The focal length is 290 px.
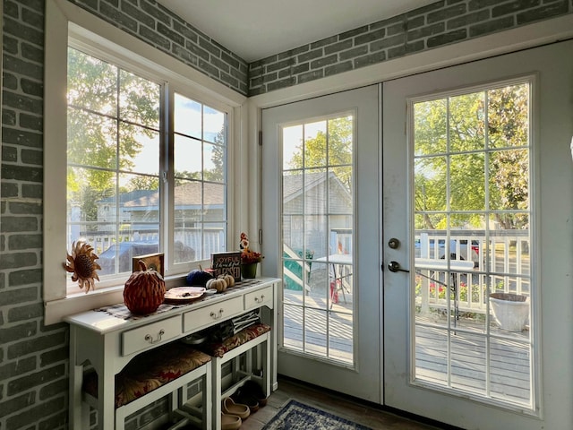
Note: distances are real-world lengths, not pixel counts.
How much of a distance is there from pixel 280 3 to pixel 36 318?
6.93 ft

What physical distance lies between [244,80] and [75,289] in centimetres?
198

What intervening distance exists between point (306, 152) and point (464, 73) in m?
1.12

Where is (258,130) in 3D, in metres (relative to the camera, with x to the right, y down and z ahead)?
(-0.24, -0.72, 2.50)

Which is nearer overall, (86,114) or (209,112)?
(86,114)

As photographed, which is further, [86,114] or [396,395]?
[396,395]

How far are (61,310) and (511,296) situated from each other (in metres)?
2.33

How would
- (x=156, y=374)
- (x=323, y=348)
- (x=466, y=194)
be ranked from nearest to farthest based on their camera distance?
(x=156, y=374) → (x=466, y=194) → (x=323, y=348)

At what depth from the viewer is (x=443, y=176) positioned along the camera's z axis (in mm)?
1839

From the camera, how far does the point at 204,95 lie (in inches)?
87.3

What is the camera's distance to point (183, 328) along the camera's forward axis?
1533mm

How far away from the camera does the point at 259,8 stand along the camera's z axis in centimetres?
185

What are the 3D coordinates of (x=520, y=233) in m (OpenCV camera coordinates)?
(1.31, 0.10, 1.64)

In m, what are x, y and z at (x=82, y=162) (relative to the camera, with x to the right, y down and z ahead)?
(-1.06, -0.27, 1.53)

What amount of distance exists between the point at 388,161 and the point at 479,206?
23.7 inches

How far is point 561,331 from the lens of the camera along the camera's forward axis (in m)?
1.53

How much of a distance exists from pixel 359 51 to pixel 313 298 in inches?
71.9

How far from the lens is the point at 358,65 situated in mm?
2055

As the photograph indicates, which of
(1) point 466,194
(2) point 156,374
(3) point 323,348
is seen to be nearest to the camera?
(2) point 156,374

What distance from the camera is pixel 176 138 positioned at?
2018 mm

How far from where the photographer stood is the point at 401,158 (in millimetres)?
1938

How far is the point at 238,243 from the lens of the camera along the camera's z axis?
8.09 ft

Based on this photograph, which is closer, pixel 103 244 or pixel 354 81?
pixel 103 244
